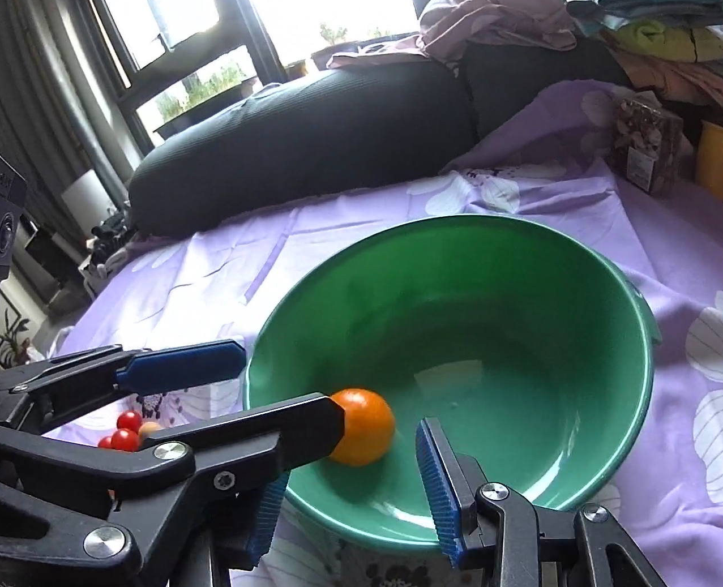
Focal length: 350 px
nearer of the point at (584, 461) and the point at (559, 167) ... the point at (584, 461)
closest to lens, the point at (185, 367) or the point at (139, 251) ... the point at (185, 367)
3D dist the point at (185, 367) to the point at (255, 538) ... 94 mm
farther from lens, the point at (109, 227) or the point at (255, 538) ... the point at (109, 227)
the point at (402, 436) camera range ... 198 mm
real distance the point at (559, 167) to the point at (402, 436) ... 428 mm
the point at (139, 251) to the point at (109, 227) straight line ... 146 mm
